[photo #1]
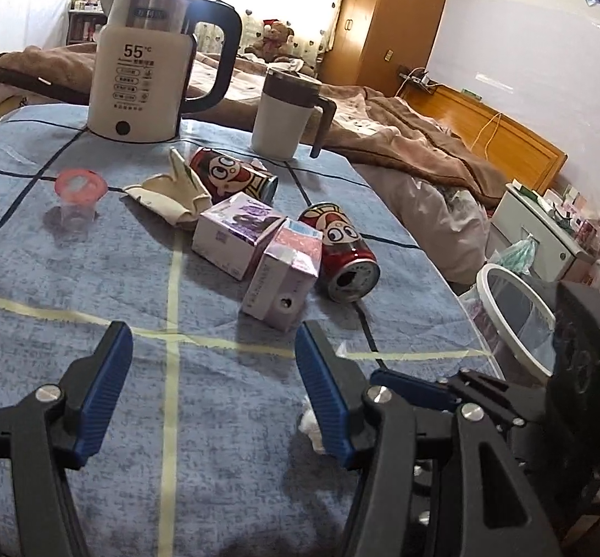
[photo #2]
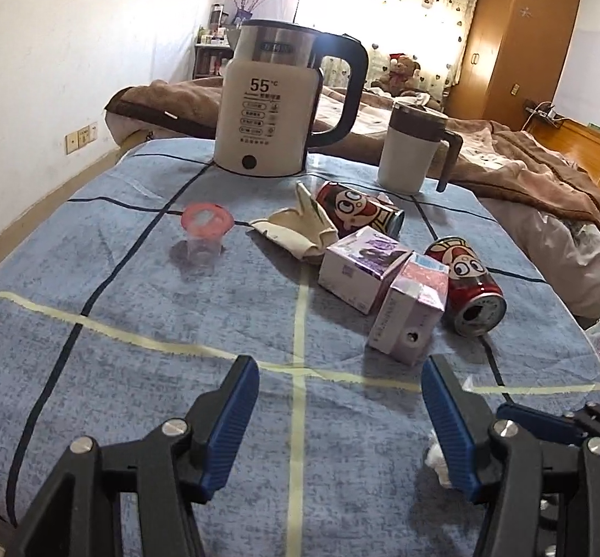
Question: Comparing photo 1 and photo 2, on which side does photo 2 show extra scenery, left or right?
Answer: left

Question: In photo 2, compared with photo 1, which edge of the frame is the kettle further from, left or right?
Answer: left

